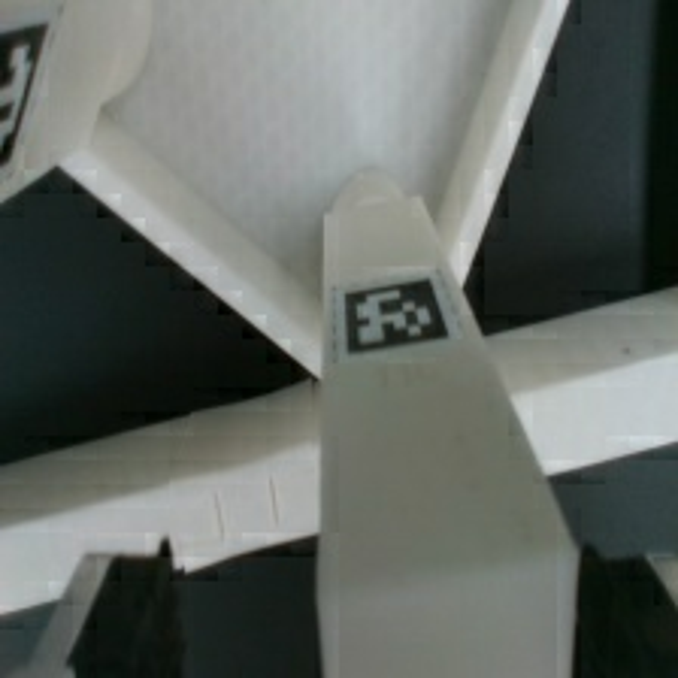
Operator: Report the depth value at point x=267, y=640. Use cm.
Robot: Around 22.6 cm
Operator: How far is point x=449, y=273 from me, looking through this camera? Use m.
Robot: Around 0.115 m
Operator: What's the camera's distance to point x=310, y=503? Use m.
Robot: Around 0.175 m
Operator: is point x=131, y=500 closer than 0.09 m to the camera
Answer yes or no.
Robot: No
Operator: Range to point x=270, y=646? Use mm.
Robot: Around 227 mm
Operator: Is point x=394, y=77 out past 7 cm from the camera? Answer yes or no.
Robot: Yes
